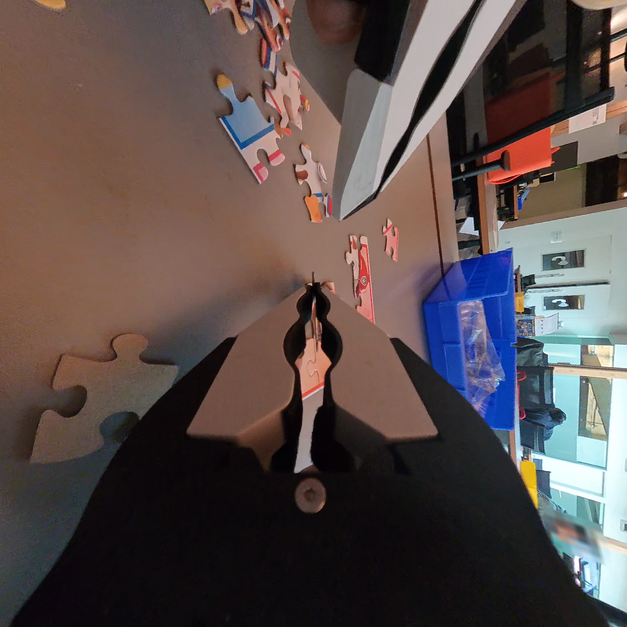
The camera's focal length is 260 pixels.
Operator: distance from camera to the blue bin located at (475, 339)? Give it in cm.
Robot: The camera is 39.3 centimeters from the blue bin located at (475, 339).
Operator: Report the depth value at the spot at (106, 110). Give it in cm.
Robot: 9.9 centimeters or so.
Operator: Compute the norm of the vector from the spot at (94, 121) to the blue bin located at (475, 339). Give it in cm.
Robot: They're about 45.1 centimeters apart.
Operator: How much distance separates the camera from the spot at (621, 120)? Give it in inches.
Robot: Somewhere near 196.0 inches.
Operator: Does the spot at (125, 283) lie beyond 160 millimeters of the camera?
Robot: No
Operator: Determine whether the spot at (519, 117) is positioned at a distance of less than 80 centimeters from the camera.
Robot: No
